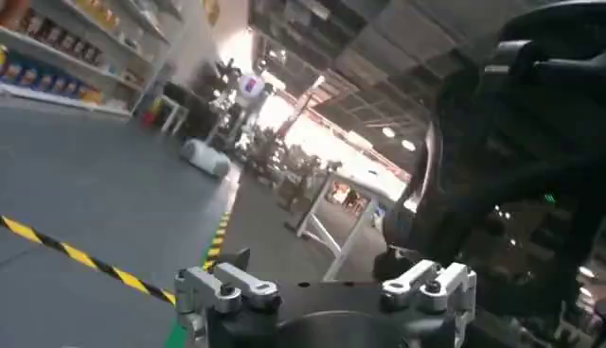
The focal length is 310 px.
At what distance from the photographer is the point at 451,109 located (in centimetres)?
71.4

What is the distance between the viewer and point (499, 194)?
599mm

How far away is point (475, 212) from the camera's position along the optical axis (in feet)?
2.010
